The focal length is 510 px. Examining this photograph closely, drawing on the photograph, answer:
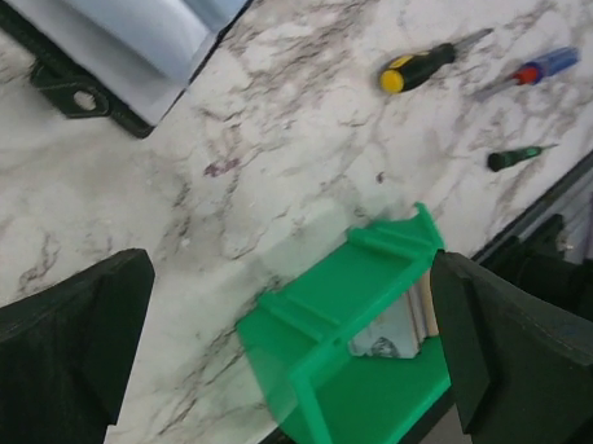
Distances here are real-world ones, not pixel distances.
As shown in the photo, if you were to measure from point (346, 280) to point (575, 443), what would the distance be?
0.277m

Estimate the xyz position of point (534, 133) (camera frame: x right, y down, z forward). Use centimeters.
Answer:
(26.4, -9.8, 54.9)

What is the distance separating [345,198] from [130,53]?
0.622ft

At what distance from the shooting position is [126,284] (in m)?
0.133

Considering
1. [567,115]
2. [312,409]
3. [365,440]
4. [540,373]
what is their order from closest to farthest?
[540,373], [312,409], [365,440], [567,115]

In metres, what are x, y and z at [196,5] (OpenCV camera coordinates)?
(-0.055, -0.117, 0.271)

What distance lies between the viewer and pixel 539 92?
0.537m

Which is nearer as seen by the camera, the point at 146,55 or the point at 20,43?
the point at 20,43

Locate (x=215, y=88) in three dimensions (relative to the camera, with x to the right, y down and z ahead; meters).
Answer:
(-0.048, -0.079, 0.300)

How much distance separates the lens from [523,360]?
89mm

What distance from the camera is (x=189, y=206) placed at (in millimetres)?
307

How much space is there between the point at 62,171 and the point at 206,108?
8.7 centimetres

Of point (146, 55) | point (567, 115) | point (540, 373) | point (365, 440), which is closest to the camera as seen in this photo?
point (540, 373)

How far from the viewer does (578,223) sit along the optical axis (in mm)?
667

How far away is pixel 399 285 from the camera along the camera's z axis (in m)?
0.322

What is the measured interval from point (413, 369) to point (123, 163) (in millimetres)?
266

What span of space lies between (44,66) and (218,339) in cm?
19.5

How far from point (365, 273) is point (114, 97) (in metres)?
0.193

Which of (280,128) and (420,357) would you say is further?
(420,357)

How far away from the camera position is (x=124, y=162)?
0.277 meters

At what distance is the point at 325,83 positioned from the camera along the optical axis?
1.151 ft

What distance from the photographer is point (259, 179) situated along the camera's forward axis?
335 mm

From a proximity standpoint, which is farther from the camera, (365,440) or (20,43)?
(365,440)
